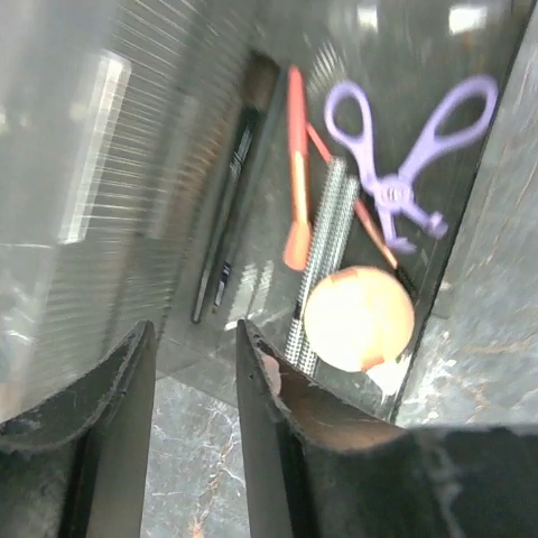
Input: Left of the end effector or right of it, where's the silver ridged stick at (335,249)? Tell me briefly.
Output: Hmm, right.
